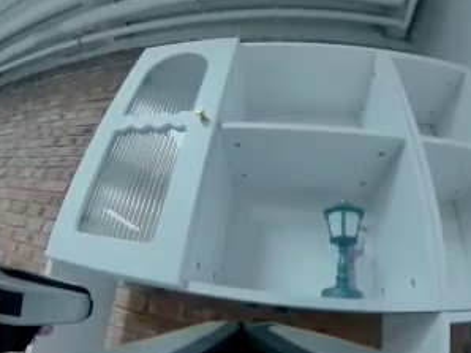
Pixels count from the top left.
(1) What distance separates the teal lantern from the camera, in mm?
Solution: 416
